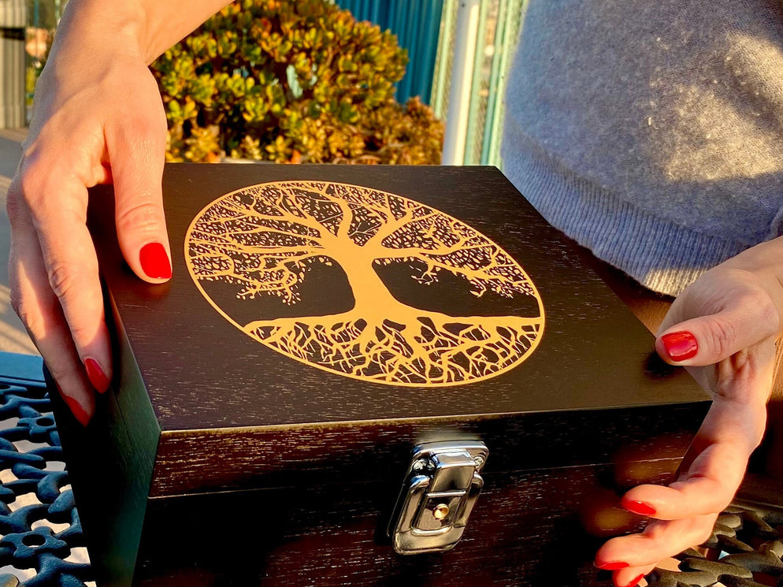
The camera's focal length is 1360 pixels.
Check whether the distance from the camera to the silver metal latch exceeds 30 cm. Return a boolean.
true
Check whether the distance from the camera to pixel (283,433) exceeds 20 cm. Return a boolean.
true
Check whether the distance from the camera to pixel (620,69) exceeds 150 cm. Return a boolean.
false
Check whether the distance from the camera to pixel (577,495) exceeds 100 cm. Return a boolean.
false
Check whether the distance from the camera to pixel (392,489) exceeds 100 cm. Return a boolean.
false
